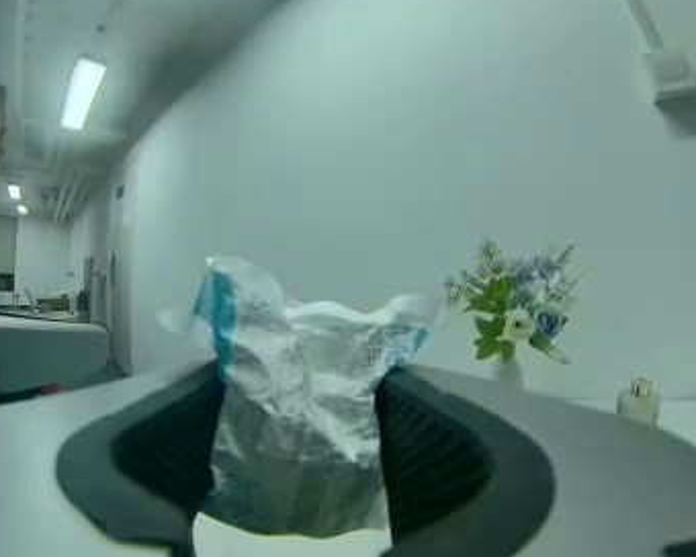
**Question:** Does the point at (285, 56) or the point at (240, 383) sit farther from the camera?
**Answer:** point at (285, 56)

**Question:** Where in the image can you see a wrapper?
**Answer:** (297, 410)

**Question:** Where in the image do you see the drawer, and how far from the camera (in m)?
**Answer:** Not in this picture

